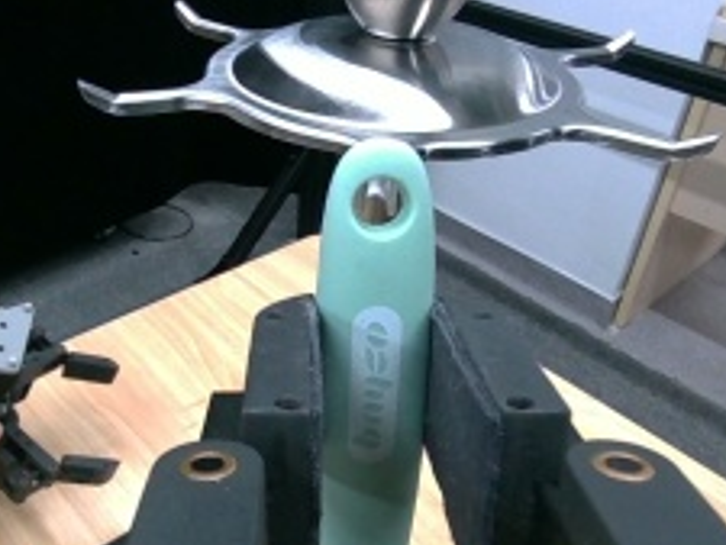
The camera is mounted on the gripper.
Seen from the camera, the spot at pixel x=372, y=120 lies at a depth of 137 mm.
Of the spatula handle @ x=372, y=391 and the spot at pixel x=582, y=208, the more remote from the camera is the spot at pixel x=582, y=208.
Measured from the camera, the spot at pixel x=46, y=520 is 492 mm away.
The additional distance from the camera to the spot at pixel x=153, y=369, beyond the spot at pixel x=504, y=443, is 560 mm.
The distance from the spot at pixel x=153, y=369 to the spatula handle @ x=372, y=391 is 570 mm.
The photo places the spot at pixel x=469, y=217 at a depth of 1918 mm.
